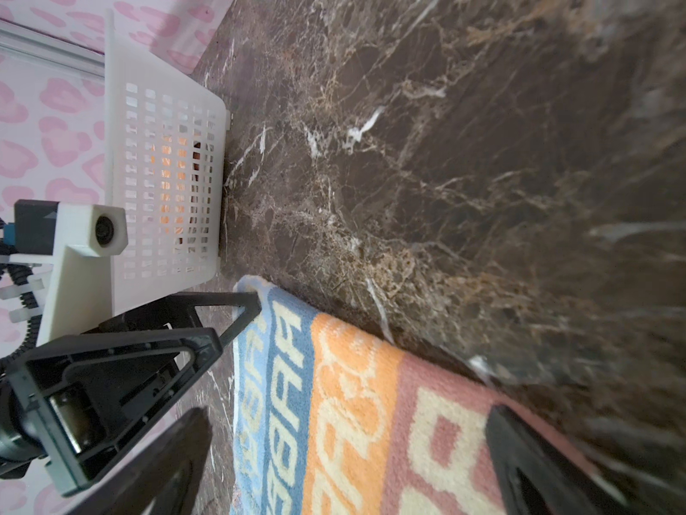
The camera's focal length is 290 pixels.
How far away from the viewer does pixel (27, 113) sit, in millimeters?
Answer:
501 millimeters
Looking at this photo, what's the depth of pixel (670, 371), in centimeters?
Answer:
6.6 centimeters
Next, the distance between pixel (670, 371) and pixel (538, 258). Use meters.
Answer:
0.037 meters
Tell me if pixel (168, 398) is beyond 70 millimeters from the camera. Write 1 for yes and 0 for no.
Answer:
1
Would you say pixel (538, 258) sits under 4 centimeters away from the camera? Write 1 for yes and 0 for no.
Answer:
0
